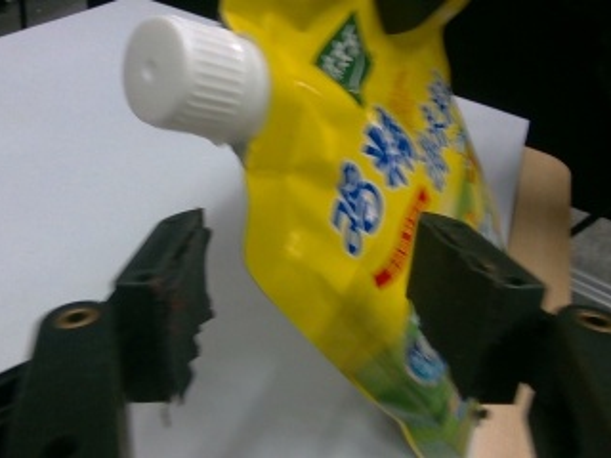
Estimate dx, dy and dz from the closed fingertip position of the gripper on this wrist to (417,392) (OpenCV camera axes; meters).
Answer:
(0.035, 0.044, 0.020)

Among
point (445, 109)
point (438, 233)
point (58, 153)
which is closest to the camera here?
point (438, 233)

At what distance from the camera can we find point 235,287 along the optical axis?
0.229 metres

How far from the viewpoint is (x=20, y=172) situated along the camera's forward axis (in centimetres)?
26.2

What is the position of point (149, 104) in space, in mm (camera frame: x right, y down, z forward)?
(-36, -29, 93)

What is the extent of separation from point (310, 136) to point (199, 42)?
0.111 ft

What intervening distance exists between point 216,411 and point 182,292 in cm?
12.5

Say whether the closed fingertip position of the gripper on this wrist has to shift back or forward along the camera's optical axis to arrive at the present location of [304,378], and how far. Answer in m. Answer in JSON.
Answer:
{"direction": "forward", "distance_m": 0.086}

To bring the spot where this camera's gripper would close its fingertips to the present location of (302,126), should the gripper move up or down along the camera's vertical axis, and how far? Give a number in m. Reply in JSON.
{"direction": "up", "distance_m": 0.033}

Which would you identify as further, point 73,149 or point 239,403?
point 73,149

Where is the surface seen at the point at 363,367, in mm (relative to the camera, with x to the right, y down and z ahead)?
(17, 40, 121)

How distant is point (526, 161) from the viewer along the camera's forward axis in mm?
420

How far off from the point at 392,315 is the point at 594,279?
135.9cm

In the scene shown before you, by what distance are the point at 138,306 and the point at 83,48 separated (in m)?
0.431

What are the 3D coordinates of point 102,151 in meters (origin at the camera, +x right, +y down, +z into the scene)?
(-0.149, -0.057, 0.291)

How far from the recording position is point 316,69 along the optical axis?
112 millimetres

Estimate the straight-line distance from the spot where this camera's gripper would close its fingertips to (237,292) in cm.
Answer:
12.2

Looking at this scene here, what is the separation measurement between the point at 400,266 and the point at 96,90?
33.4cm

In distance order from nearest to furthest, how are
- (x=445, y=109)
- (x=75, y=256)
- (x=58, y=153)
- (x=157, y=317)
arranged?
1. (x=157, y=317)
2. (x=445, y=109)
3. (x=75, y=256)
4. (x=58, y=153)

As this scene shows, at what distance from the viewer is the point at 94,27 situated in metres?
0.438

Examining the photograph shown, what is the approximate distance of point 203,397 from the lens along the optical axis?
18.3 cm

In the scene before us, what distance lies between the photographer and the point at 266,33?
0.350ft

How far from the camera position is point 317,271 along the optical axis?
0.105 metres

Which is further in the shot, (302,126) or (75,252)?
(75,252)

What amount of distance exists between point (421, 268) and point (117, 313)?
6.5cm

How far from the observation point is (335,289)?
0.108 meters

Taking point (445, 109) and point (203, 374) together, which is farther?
point (203, 374)
